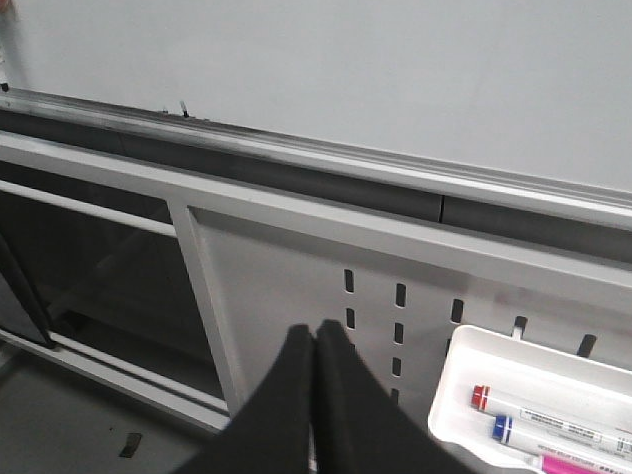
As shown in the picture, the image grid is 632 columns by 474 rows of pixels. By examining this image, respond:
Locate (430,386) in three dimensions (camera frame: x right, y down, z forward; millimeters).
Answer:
(94, 123, 406)

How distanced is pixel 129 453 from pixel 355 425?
1.118m

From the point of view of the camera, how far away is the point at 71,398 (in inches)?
45.08

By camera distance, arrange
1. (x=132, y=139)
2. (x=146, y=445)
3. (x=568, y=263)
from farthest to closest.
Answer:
1. (x=146, y=445)
2. (x=132, y=139)
3. (x=568, y=263)

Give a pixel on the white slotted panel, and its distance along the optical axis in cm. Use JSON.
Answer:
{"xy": [327, 288], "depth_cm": 38.5}

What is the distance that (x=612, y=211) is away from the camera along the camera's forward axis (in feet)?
0.788

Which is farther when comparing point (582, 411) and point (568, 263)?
point (582, 411)

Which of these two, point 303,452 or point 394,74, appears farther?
point 394,74

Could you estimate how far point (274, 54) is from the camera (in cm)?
27.0

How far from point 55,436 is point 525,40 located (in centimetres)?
119.9

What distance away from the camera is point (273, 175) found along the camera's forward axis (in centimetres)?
33.1

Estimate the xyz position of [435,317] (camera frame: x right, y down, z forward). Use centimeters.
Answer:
(8.6, 5.8, 35.5)

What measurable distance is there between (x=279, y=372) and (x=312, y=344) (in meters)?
0.014

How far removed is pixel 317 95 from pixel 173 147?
0.428 ft

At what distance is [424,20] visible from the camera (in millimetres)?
225

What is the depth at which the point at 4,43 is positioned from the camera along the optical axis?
0.359m

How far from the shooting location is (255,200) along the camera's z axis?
34.3 cm

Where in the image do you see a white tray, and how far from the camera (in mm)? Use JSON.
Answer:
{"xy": [467, 397], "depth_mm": 323}

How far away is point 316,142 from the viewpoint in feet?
0.964
